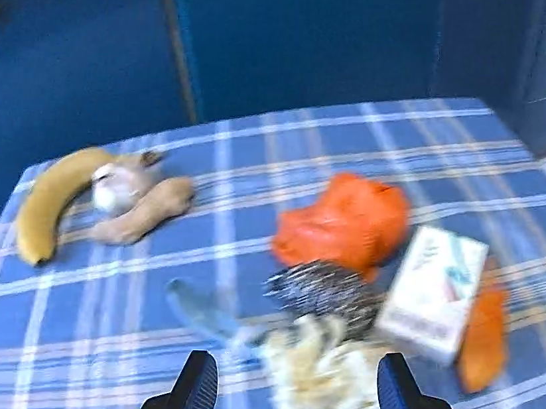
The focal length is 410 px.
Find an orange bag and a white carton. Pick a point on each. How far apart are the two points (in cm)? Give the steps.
Orange bag: pixel (355, 223), depth ≈ 25.0 cm
White carton: pixel (433, 292), depth ≈ 23.8 cm
Offset across the image ≈ 6.2 cm
Depth offset = 25.0 - 23.8 = 1.2 cm
Straight-line distance = sqrt(offset across the image^2 + depth offset^2) = sqrt(6.2^2 + 1.2^2) = 6.3 cm
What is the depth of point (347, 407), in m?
0.185
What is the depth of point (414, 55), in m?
0.665
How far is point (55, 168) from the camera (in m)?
0.330
